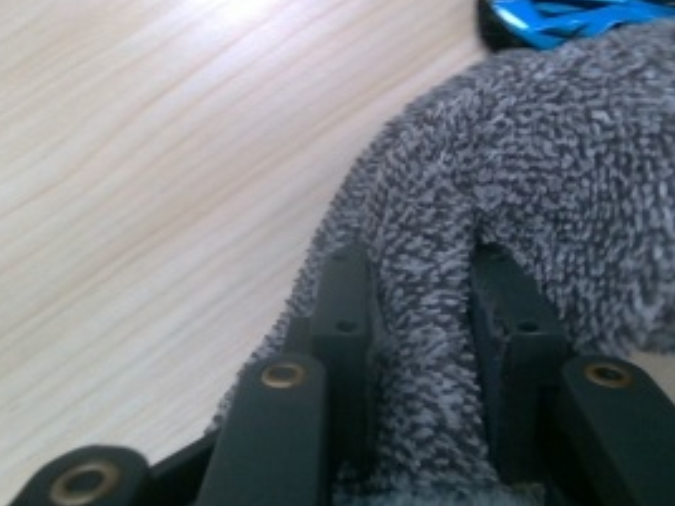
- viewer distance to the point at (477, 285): 8.4 cm
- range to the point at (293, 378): 7.0 cm
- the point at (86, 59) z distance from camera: 19.3 cm
